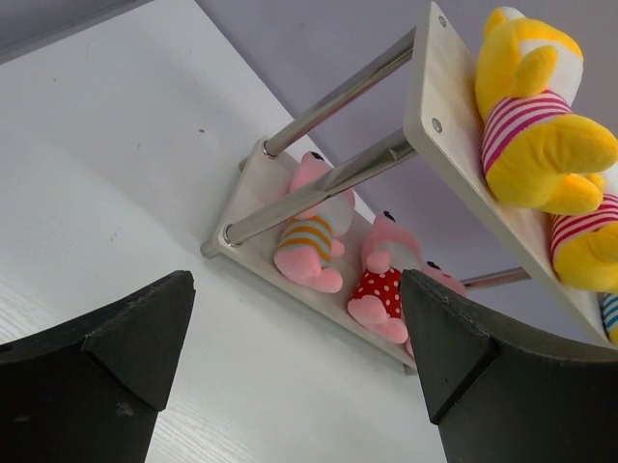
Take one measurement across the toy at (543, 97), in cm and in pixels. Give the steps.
True span ~ 15.6 cm
Opposite edges: (536, 20), (555, 213)
Span in the image = sqrt((555 - 536)**2 + (213 - 20)**2) = 194 px
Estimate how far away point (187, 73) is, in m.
0.568
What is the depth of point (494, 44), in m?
0.315
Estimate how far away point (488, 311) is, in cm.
9.9
